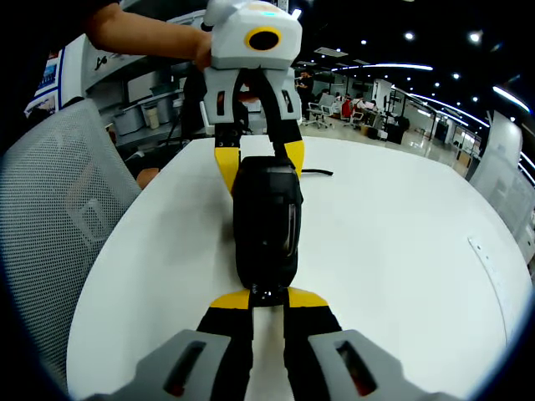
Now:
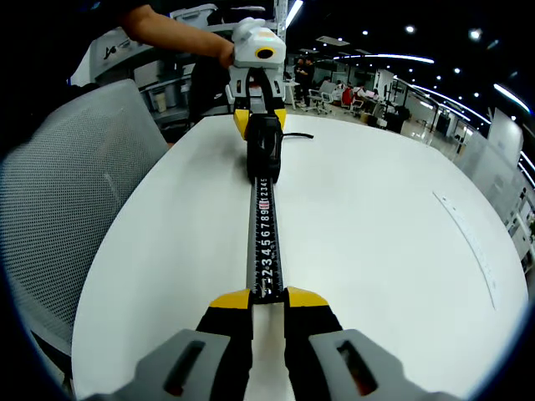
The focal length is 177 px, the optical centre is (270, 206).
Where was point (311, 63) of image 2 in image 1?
[309, 76]
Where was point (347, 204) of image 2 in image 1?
[393, 301]
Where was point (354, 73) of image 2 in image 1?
[351, 85]
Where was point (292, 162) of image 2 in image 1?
[312, 225]
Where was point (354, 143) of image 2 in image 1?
[380, 177]
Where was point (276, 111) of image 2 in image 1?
[287, 146]
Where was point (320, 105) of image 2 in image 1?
[320, 119]
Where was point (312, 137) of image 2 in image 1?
[331, 173]
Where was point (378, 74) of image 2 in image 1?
[376, 85]
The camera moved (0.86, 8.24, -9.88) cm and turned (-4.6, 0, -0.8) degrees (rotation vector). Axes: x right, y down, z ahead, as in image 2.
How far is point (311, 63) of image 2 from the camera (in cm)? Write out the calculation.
In image 1: (309, 76)
Lens distortion: too large to triangulate
Depth ≈ 351.6 cm
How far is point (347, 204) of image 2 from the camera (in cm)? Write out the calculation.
In image 1: (393, 301)
Lens distortion: too large to triangulate
Depth ≈ 22.1 cm
